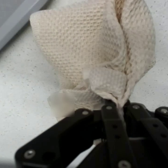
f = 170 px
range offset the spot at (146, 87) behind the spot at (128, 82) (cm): 22.3
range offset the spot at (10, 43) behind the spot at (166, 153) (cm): 19.7
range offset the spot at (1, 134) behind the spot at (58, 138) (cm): 29.9
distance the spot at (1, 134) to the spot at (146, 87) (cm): 34.4
